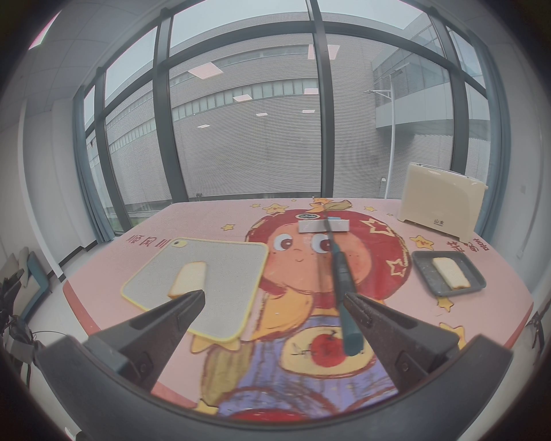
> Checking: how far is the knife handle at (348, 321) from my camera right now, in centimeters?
10.7 cm
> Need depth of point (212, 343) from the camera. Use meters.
0.138 m
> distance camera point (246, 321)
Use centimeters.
16.4 cm
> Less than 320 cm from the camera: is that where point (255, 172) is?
yes
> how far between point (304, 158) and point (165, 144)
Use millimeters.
1344 mm
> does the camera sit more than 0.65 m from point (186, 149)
yes
